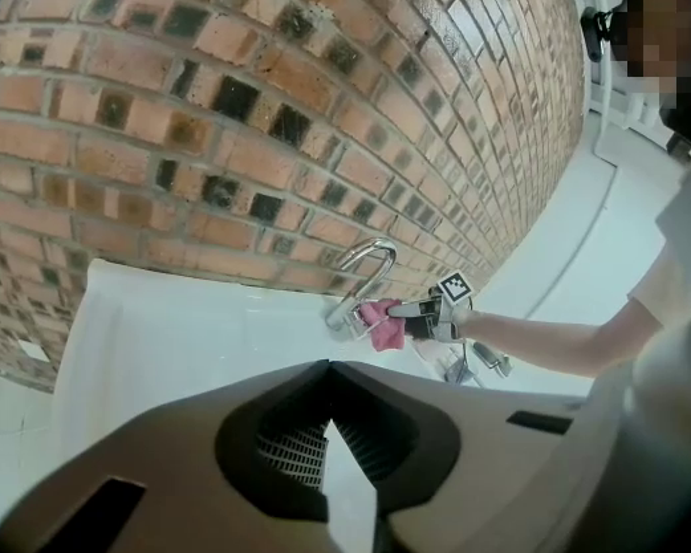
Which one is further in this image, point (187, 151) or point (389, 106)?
point (389, 106)

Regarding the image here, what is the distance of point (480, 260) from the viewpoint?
3.106 feet

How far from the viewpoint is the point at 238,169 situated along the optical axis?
22.5 centimetres

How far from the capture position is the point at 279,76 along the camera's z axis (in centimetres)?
16.5

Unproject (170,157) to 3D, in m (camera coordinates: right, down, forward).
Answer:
(-0.218, -0.146, 0.170)

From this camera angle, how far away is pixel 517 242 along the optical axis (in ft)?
3.823

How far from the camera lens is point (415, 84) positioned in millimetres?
235

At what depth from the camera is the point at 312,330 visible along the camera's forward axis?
44.9 cm

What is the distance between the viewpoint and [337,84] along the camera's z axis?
0.199 metres

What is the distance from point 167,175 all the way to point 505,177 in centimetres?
90.2

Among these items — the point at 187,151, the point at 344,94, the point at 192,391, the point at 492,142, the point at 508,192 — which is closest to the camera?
the point at 187,151

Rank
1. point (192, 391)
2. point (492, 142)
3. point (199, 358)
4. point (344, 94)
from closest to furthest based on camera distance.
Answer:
point (344, 94) < point (192, 391) < point (199, 358) < point (492, 142)

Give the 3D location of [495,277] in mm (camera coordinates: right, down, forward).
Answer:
(1135, 30, 1334)

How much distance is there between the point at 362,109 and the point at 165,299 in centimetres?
44.1

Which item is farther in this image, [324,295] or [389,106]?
[324,295]

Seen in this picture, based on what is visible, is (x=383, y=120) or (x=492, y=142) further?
(x=492, y=142)

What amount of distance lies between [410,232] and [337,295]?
0.254 metres

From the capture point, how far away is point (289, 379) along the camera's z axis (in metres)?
0.084

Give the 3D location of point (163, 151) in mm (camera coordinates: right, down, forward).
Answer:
(-224, -150, 161)

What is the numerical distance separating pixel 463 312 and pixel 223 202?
50.5 cm

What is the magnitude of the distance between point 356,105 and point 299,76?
0.093m

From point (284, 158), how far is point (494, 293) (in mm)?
1653

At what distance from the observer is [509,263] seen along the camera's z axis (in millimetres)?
1267
